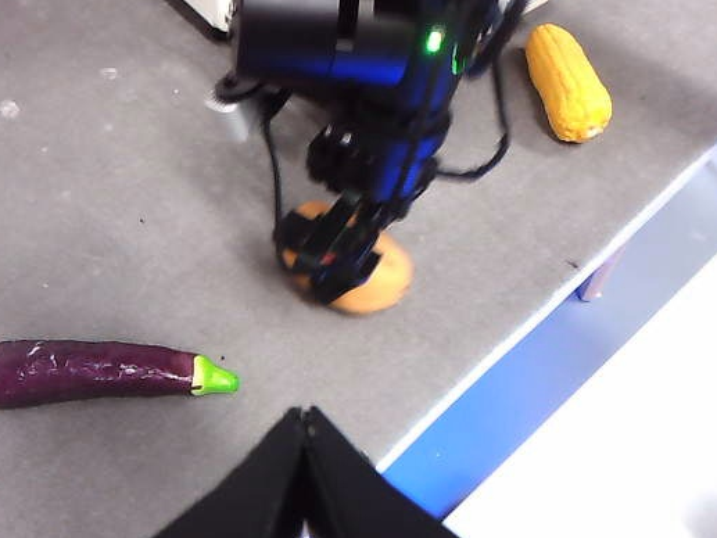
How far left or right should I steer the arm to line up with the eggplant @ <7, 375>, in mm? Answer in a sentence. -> The lateral move that lines the hand up with the eggplant @ <7, 375> is 177 mm to the left.
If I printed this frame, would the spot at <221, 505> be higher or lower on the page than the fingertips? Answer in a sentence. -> In the frame, the spot at <221, 505> appears lower than the fingertips.
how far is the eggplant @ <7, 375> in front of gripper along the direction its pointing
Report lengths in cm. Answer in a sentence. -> Along the tool axis, the eggplant @ <7, 375> sits beyond the tool tip by 23.3 cm.
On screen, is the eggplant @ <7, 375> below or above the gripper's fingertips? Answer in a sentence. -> In the photo, the eggplant @ <7, 375> is above the gripper's fingertips.
